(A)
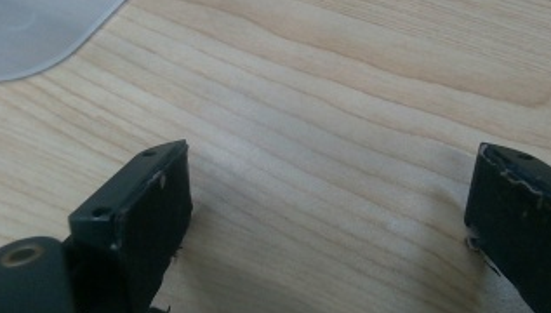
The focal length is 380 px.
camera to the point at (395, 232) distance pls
About 101 mm from the camera.
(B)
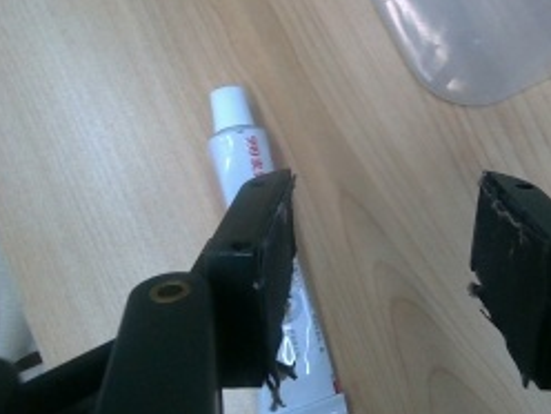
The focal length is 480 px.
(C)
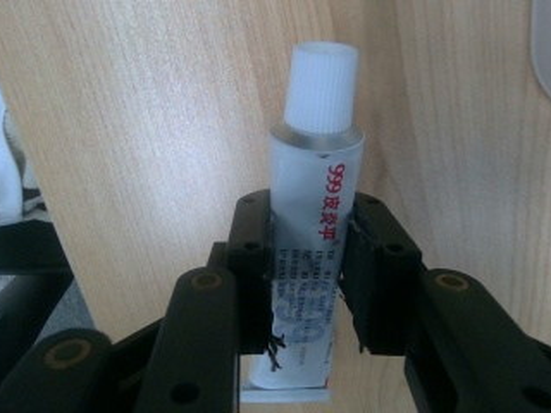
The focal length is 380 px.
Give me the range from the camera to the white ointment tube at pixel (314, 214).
Looks like 88 mm.
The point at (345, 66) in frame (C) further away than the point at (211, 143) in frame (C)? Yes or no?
No.
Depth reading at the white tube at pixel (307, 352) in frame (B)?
About 174 mm from the camera.
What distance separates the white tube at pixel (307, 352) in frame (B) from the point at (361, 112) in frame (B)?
They're about 96 mm apart.
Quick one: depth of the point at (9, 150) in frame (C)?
It's about 191 mm away.
